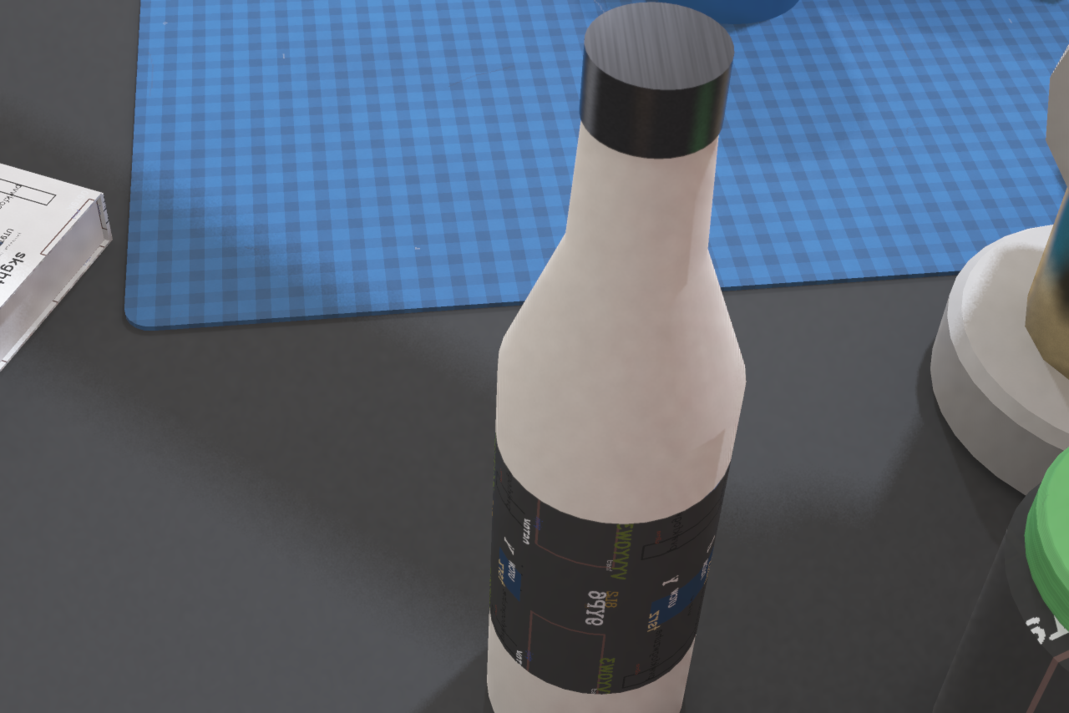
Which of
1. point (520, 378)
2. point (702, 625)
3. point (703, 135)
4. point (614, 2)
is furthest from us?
point (614, 2)

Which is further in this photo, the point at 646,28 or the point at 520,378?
the point at 520,378

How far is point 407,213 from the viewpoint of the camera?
2.050 ft

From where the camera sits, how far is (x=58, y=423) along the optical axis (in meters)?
0.544

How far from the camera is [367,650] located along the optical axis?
48.6 centimetres

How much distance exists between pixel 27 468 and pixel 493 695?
0.180 m

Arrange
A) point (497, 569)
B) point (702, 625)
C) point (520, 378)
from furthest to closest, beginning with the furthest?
point (702, 625) → point (497, 569) → point (520, 378)

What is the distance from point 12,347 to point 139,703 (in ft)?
0.524

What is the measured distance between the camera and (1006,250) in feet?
1.884

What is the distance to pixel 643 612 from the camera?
0.407 m

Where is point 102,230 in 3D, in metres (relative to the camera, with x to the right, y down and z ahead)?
(-0.165, -0.048, 0.605)

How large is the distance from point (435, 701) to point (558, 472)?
0.436 ft

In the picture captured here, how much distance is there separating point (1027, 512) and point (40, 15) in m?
0.500

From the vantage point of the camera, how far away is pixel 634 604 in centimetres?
40.3

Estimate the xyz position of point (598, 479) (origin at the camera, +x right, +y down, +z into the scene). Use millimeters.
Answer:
(15, 29, 367)

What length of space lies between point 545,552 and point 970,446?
211 mm

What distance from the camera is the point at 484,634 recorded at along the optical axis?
19.35 inches

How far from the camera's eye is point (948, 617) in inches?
19.81

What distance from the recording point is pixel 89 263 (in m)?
0.599

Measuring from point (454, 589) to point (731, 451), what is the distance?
145mm

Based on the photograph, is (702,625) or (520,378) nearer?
(520,378)

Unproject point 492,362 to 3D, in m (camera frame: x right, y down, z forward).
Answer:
(-0.015, 0.002, 0.573)
